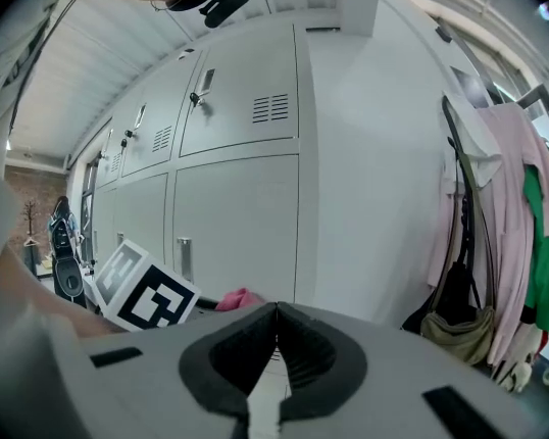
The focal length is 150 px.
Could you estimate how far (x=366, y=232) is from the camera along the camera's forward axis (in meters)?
0.608

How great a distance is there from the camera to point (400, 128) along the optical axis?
0.581m

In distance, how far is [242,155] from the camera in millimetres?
266

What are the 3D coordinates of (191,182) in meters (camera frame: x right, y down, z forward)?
(-0.170, -0.078, 0.292)

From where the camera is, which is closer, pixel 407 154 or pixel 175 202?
pixel 175 202

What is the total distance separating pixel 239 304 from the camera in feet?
0.721

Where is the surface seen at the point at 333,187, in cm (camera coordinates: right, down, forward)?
(26.0, -14.5, 65.4)

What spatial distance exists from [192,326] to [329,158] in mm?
748

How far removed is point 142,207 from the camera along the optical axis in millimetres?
331

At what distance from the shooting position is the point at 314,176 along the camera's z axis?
0.766 ft

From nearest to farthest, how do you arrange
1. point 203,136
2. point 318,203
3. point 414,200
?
point 318,203
point 203,136
point 414,200

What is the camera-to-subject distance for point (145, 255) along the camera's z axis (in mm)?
103

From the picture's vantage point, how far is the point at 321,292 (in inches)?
25.31

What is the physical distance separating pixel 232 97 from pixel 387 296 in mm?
917

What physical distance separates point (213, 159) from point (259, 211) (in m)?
0.143

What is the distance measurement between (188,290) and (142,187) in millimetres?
377

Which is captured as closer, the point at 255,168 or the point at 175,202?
the point at 255,168

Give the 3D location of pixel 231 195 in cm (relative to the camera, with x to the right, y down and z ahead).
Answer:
(-7.7, -4.3, 26.7)

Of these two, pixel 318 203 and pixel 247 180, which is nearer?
pixel 318 203

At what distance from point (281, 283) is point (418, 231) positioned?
720mm

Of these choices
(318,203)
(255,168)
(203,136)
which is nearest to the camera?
(318,203)

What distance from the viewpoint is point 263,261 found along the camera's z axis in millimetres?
246

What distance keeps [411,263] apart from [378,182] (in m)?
0.408
